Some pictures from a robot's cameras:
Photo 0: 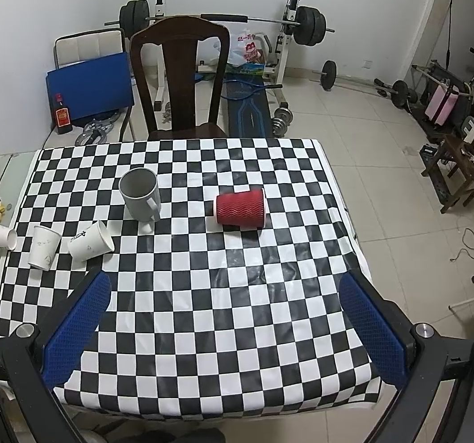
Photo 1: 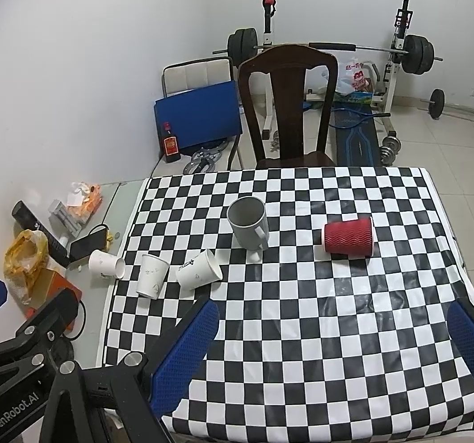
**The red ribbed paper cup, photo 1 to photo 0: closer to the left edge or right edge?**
Left edge.

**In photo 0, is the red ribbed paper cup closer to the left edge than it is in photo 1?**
Yes.

